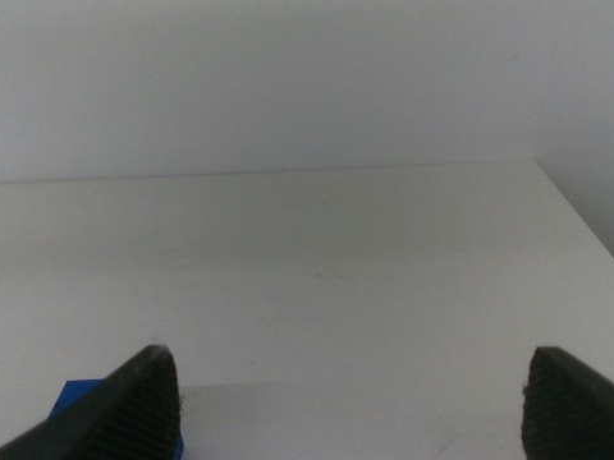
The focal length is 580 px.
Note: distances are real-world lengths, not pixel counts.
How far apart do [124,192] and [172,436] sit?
55.6 centimetres

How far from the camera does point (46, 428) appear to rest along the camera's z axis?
0.085 m

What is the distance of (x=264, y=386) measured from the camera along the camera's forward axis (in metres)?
0.367

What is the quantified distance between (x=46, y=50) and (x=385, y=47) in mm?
351

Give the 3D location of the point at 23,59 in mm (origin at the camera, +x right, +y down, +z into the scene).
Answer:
(-295, -178, 613)

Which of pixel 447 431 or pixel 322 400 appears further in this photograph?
pixel 322 400

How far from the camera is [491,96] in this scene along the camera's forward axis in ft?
2.045

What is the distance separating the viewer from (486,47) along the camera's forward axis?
1.961 feet

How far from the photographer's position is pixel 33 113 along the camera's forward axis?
641 mm

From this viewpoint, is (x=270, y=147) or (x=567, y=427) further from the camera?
(x=270, y=147)

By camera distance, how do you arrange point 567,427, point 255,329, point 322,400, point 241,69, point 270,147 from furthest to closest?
1. point 270,147
2. point 241,69
3. point 255,329
4. point 322,400
5. point 567,427

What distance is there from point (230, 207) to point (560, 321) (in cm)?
32.7

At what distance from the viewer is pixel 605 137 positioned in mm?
644

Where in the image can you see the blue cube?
(73, 396)

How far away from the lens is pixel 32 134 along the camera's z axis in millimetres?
653

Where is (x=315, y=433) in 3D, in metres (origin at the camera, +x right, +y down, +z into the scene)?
(0.005, 0.117, 0.332)

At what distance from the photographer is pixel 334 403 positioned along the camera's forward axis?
13.84 inches

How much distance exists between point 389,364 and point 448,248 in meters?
0.160
